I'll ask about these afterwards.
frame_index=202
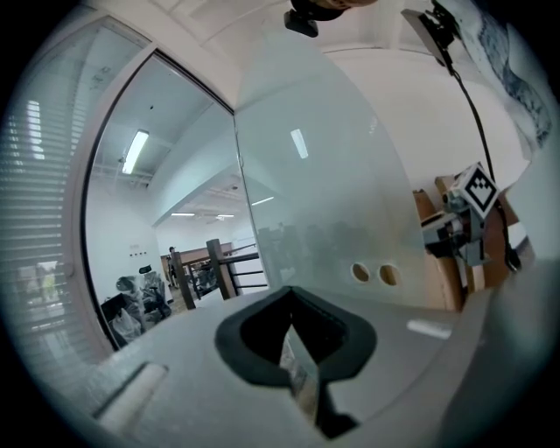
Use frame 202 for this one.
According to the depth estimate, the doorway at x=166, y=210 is 2.00 m from the camera.
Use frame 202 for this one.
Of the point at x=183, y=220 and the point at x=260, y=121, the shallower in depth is the point at x=260, y=121.
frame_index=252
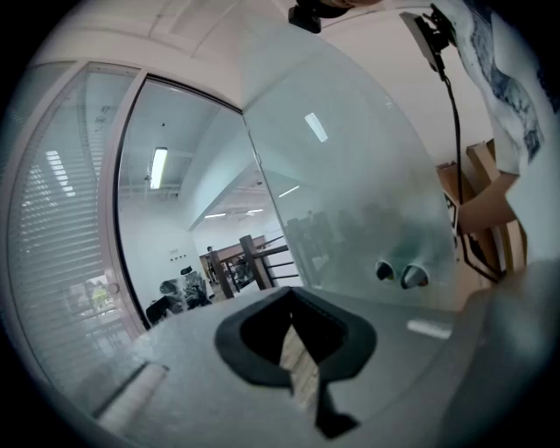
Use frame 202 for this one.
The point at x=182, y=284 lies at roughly 1.88 m from the camera.
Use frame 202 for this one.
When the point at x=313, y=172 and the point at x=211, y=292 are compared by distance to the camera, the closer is the point at x=313, y=172.
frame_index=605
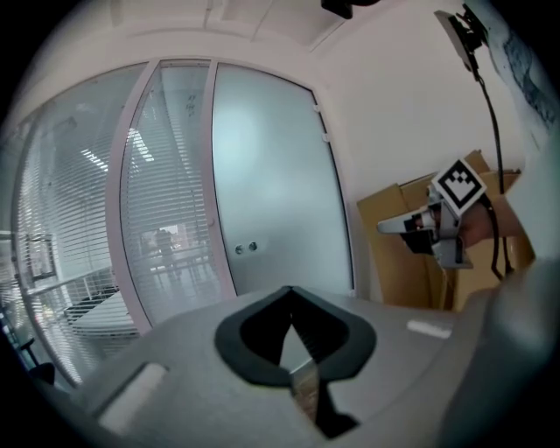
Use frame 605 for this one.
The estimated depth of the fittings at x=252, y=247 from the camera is 0.59 m.
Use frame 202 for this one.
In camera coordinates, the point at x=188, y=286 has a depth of 1.95 m.
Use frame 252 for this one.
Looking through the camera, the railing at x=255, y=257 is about 1.74 m away.
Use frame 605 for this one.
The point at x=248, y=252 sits 0.58 m from the camera.
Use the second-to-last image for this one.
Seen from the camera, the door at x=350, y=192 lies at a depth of 0.63 m.
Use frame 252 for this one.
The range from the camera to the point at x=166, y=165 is 2.07 m.
